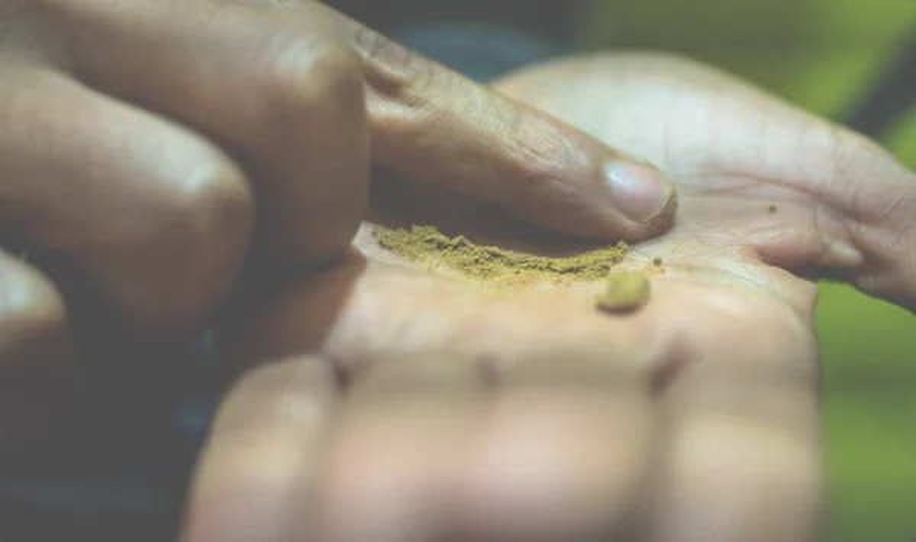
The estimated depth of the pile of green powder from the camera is 21.7 cm.
